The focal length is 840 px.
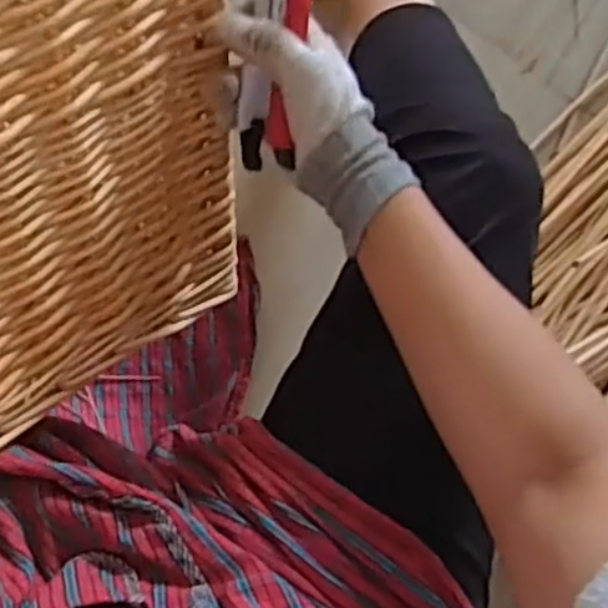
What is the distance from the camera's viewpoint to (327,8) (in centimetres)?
88.3

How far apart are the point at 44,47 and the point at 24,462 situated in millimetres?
261

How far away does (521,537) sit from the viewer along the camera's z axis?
423 millimetres

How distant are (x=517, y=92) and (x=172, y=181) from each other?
514 millimetres

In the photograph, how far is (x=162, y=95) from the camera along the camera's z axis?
554 millimetres

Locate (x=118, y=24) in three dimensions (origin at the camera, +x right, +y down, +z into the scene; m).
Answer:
(-0.106, -0.159, 0.500)

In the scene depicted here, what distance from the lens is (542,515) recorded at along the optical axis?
41.3 cm

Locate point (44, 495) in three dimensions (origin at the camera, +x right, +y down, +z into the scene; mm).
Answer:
(-171, 126, 539)

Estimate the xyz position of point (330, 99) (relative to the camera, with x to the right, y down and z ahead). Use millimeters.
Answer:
(15, -116, 500)

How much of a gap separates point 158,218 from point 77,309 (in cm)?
8.5

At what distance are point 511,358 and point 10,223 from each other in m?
0.300

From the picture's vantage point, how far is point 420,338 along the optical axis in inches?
19.13

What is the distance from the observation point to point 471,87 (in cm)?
66.5

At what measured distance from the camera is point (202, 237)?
643 mm

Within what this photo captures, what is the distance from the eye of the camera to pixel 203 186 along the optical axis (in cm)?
62.5

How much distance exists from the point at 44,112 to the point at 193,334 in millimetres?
403

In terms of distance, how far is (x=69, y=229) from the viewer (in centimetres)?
53.8

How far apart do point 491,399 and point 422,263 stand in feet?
0.292
